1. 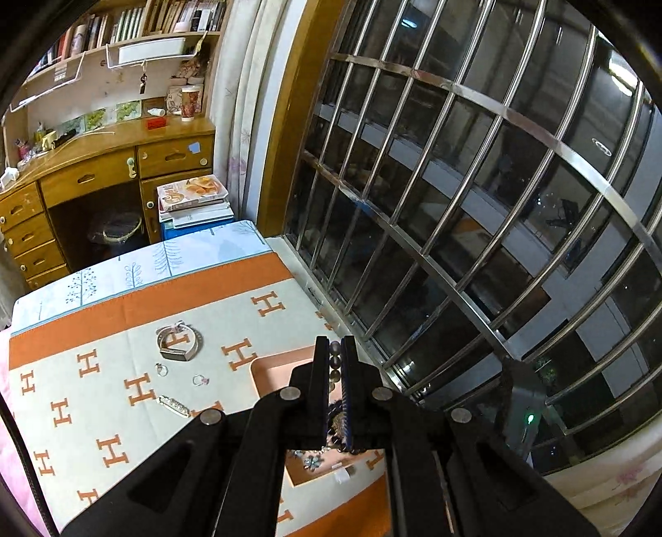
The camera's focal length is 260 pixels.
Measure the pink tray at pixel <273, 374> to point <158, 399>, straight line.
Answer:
Approx. 18.2 centimetres.
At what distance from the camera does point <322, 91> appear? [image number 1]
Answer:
Approx. 67.5 centimetres.
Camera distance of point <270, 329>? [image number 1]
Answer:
Approx. 40.7 centimetres.
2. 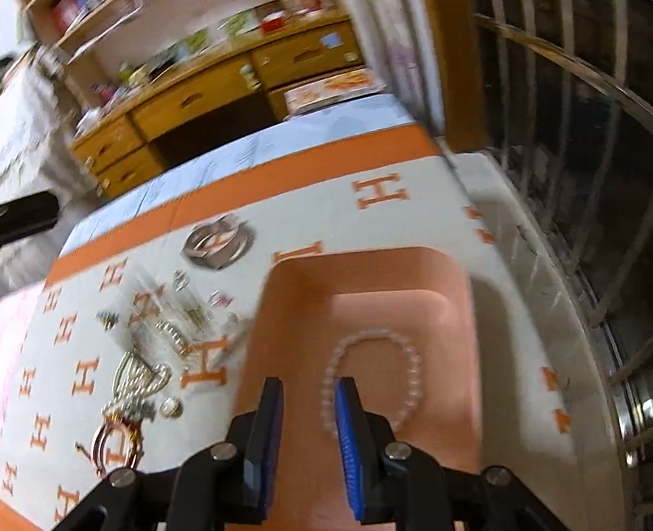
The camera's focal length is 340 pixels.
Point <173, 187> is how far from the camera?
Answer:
Approx. 47.8 centimetres.
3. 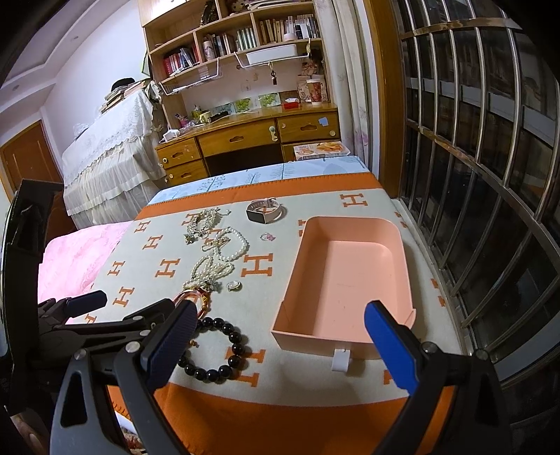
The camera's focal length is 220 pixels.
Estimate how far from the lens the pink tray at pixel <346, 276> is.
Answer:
Approx. 26.7 centimetres.
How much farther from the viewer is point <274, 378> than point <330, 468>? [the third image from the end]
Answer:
Approx. 7.4 centimetres.
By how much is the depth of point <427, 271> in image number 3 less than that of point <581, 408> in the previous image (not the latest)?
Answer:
16.3 centimetres.
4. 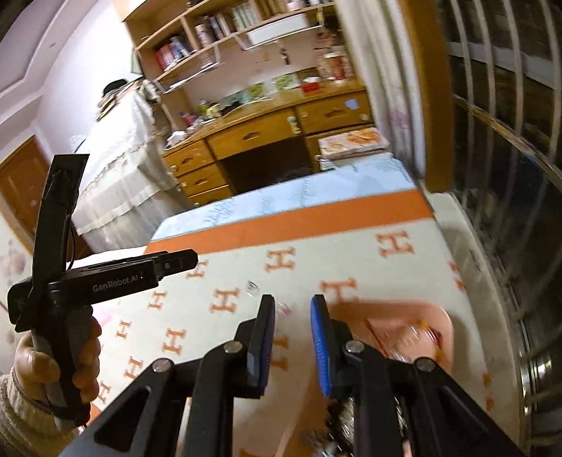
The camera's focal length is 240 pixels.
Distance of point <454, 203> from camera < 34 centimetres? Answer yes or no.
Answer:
No.
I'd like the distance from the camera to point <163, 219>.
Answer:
Approx. 145.4 centimetres.
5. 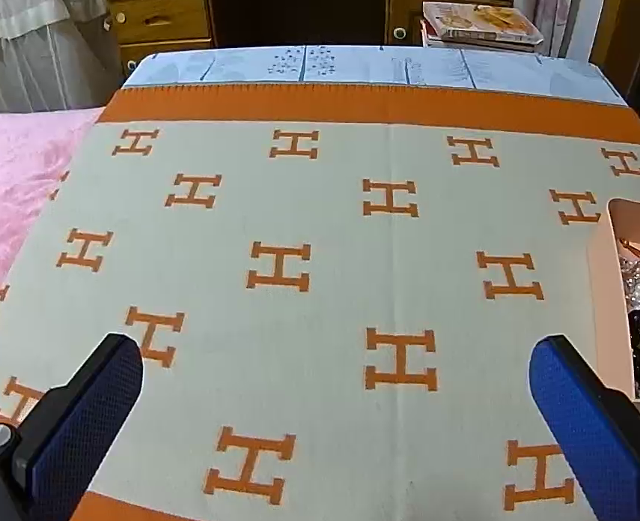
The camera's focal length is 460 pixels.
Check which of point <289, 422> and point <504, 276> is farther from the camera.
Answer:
Point <504, 276>.
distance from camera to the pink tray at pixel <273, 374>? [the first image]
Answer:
Approx. 35.4 centimetres.
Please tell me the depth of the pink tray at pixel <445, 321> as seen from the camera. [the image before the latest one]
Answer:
Approx. 16.9 centimetres.
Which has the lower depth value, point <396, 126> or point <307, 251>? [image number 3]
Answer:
Point <307, 251>.
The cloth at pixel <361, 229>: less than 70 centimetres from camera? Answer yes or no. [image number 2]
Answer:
Yes.
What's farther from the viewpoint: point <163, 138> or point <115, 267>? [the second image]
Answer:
Point <163, 138>.
